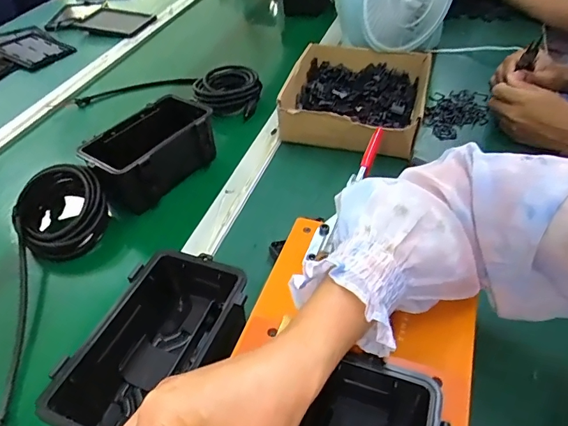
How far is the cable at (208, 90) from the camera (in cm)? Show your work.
Endpoints: (75, 99), (254, 113)
Real span ≈ 32.4 cm
Apparent span = √((254 - 75)² + (113 - 99)²) = 180 px
Focal length ≈ 440 px
Distance = focal length · real span / apparent span = 440 · 32.4 / 180 = 79.2 cm
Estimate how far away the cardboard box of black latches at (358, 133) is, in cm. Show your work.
Endpoints: (281, 88), (424, 108)
Real span ≈ 23.1 cm
Apparent span = √((424 - 281)² + (108 - 88)²) = 144 px
Distance = focal length · real span / apparent span = 440 · 23.1 / 144 = 70.6 cm
